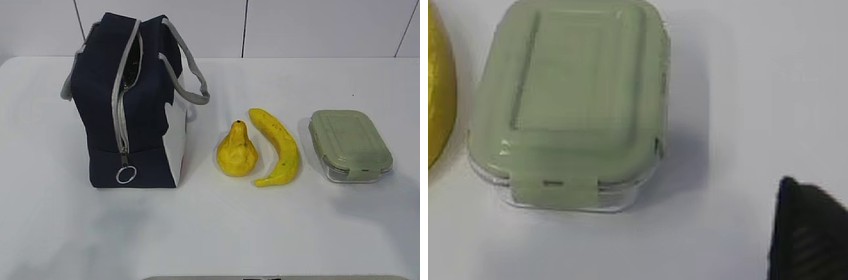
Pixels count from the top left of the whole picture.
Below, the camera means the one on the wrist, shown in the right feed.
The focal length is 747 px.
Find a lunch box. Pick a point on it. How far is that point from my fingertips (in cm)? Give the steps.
Where the fingertips would meet: at (593, 234), depth ≈ 12.1 cm
Lunch box: at (571, 95), depth ≈ 41.0 cm
Ahead = object depth - fingertip depth = 41.0 - 12.1 = 28.9 cm
Right of the fingertips ≈ -1.5 cm
Down from the fingertips ≈ -1.5 cm
Distance = sqrt(ahead^2 + right^2 + down^2) = sqrt(28.9^2 + (-1.5)^2 + (-1.5)^2) = 29.0 cm
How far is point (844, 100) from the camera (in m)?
0.474
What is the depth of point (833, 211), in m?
0.106
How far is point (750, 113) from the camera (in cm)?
47.0
